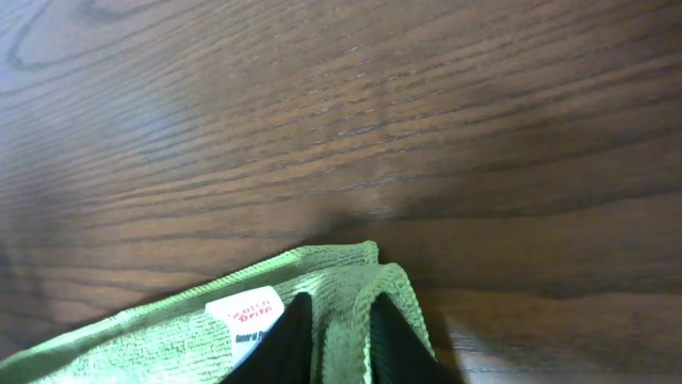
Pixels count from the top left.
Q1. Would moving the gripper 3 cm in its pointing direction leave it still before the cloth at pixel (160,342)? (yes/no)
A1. Yes.

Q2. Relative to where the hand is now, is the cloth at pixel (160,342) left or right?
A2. Left.

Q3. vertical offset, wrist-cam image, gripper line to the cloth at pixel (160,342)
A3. 6.1 cm down.

